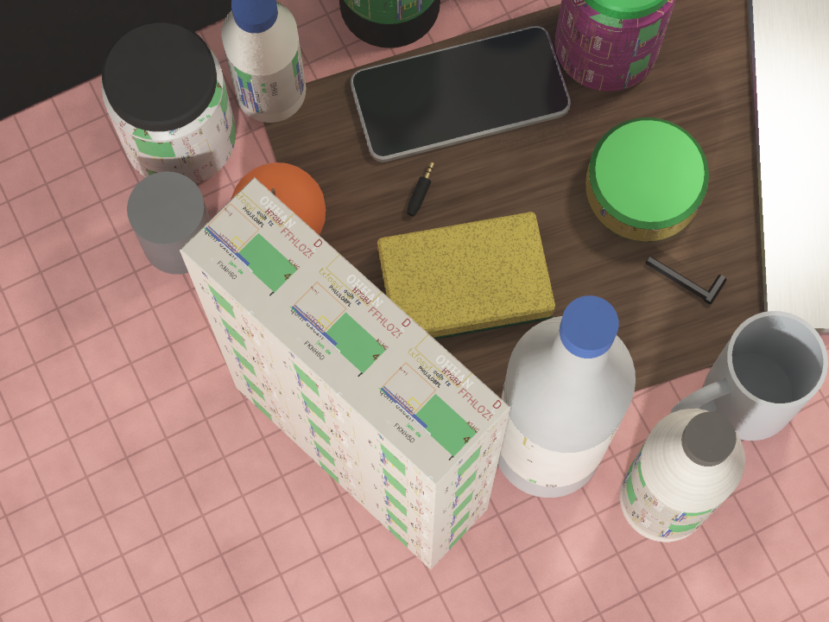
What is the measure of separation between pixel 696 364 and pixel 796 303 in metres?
0.083

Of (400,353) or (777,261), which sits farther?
(777,261)

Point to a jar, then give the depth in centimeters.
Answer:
(168, 101), 114.1 centimeters

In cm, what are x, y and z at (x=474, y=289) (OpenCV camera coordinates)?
(4.2, -1.5, 119.5)

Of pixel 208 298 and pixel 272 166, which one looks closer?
pixel 208 298

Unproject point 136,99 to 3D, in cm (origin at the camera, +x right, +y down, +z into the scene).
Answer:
(-18.6, -14.1, 114.1)

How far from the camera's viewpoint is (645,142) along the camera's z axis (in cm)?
121.6

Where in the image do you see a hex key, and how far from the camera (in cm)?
(688, 283), 121.6 cm

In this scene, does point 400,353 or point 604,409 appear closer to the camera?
point 400,353

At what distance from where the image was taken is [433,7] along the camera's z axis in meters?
1.252

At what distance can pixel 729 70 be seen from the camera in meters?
1.270

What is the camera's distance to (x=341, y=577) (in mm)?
1164

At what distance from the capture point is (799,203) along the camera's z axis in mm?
1227

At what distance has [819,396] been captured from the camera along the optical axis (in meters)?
1.200

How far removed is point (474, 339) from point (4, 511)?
347mm

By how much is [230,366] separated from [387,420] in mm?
271

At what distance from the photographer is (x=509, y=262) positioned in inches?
47.28

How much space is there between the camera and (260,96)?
1.213 metres

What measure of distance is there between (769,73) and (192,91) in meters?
0.426
